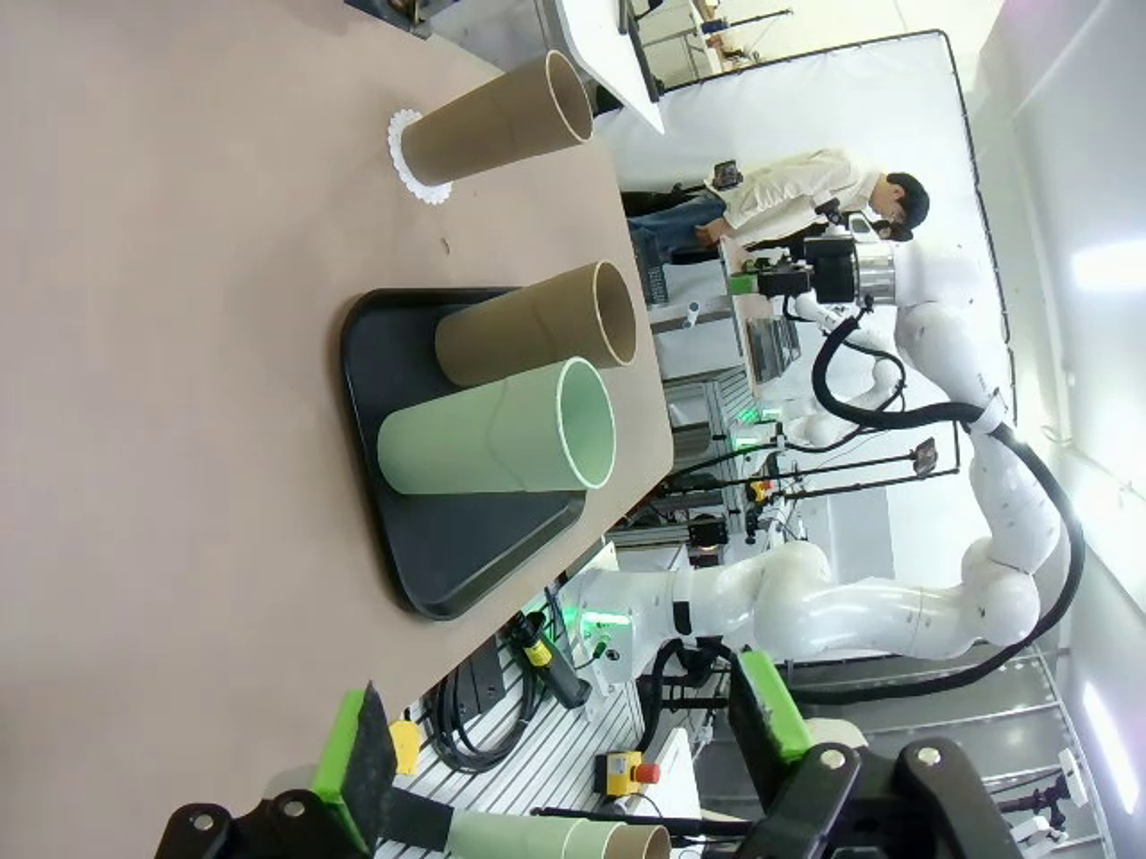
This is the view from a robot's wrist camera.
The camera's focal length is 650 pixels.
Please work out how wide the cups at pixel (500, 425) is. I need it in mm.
Just about 72mm.
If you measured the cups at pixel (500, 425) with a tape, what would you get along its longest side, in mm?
It comes to about 170mm.
